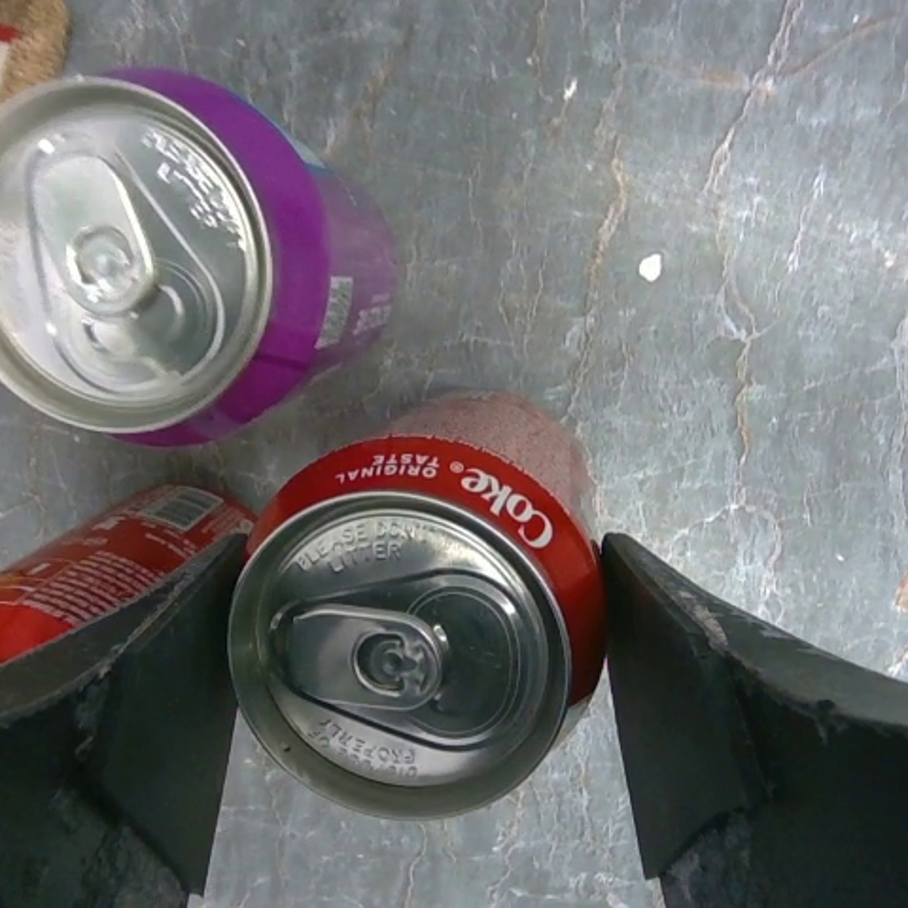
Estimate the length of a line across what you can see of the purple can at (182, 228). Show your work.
Actual size ≈ 6.0 cm
Edges: (44, 411), (266, 119)
Size in the image = √((266 - 44)² + (411 - 119)²) = 367 px
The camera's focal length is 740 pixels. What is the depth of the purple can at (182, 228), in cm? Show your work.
Depth = focal length × actual size / size in the image = 740 × 6.0 / 367 = 12.1 cm
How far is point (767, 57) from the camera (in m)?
0.202
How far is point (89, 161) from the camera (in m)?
0.111
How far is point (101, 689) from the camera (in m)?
0.080
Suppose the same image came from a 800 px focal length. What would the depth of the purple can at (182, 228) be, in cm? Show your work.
Depth = focal length × actual size / size in the image = 800 × 6.0 / 367 = 13.1 cm
